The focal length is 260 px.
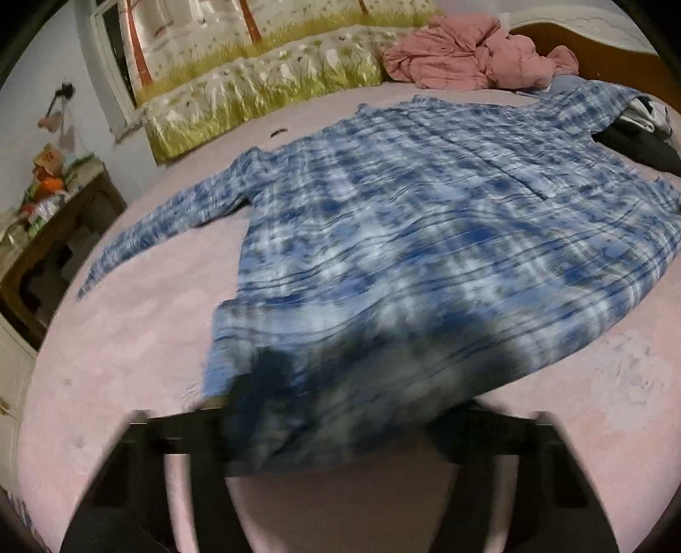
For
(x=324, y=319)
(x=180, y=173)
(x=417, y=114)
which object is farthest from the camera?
(x=180, y=173)

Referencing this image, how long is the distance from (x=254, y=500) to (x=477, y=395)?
0.409ft

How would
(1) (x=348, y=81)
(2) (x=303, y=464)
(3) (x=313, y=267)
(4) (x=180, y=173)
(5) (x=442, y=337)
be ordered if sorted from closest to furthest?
(2) (x=303, y=464), (5) (x=442, y=337), (3) (x=313, y=267), (4) (x=180, y=173), (1) (x=348, y=81)

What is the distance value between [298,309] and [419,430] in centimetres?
10.6

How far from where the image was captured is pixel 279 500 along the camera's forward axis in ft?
0.31

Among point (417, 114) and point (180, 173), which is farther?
point (180, 173)

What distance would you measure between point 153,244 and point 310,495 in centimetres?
40.5

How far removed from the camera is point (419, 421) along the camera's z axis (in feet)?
0.33

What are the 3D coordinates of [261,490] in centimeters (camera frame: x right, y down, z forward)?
(-4.0, 10.7, 9.9)

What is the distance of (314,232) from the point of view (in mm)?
230

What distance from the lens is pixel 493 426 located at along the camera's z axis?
0.213 ft

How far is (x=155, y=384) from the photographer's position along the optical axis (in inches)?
6.23

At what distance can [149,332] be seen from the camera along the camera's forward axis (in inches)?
7.91

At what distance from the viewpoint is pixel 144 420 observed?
0.06m

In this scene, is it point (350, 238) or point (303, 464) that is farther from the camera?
point (350, 238)

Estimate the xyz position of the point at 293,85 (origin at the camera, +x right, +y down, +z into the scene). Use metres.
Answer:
(-0.205, -0.893, 0.916)

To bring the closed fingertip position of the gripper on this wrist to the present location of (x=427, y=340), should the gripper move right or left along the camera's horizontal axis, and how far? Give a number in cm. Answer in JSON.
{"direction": "right", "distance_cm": 4.6}

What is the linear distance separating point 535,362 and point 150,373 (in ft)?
0.89

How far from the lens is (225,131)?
95.0 centimetres

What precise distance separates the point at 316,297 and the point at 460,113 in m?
0.52

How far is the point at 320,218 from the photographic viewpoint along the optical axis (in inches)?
9.54

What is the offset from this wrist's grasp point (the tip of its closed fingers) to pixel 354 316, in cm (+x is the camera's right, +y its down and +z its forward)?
(0.9, -1.5, 2.6)

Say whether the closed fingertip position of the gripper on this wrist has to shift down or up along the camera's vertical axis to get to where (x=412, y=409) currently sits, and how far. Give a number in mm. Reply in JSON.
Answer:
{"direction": "down", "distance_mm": 22}

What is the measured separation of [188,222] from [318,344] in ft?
1.01

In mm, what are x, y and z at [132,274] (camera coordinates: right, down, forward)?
(-305, -13, 296)

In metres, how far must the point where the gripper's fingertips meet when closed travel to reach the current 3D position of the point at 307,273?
0.08

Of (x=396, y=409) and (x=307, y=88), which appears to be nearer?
(x=396, y=409)
